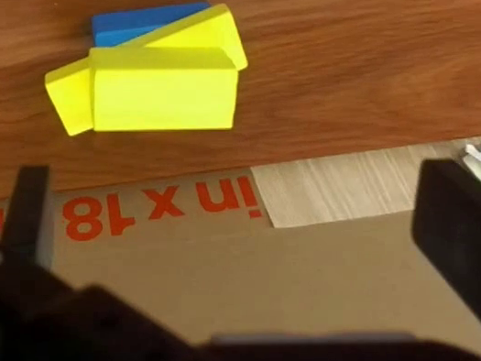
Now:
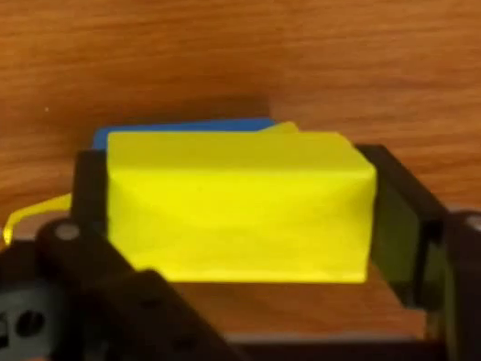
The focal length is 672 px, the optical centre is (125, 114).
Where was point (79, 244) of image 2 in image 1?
on the gripper
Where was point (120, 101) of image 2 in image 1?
out of view
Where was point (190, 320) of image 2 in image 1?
on the gripper
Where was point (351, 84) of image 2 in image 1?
out of view
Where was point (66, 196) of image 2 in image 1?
[71, 63]
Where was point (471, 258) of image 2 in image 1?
on the gripper
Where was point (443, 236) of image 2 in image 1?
on the gripper
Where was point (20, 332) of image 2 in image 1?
on the gripper
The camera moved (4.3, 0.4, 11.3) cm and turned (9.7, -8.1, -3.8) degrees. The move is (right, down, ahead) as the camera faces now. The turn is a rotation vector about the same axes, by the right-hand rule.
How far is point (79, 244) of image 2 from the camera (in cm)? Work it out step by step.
In image 1: it moves with the camera, so can't triangulate
Estimated depth ≈ 11.8 cm
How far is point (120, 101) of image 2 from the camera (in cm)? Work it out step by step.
In image 1: out of view, so can't triangulate
Estimated depth ≈ 23.2 cm
